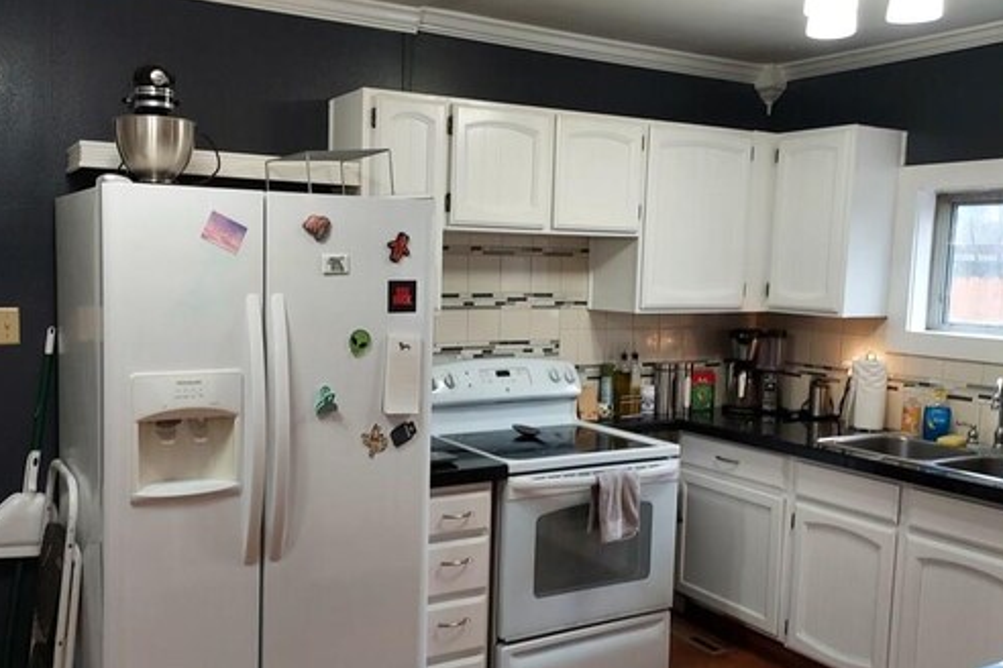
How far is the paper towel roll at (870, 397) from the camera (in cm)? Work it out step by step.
Opposite edges: (869, 353), (867, 431)
Physical span ≈ 30.4 cm
Span in the image = √((869 − 867)² + (431 − 353)²) = 78 px
Focal length ≈ 910 px
Depth = focal length × physical span / span in the image = 910 × 30.4 / 78 = 354.7 cm
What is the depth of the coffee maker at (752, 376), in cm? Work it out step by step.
Opposite edges: (755, 328), (755, 414)
Physical span ≈ 37.5 cm
Span in the image = 414 − 328 = 86 px
Depth = focal length × physical span / span in the image = 910 × 37.5 / 86 = 396.8 cm
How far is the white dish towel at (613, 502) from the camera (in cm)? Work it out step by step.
Opposite edges: (615, 469), (615, 542)
Physical span ≈ 23.8 cm
Span in the image = 542 − 469 = 73 px
Depth = focal length × physical span / span in the image = 910 × 23.8 / 73 = 296.7 cm
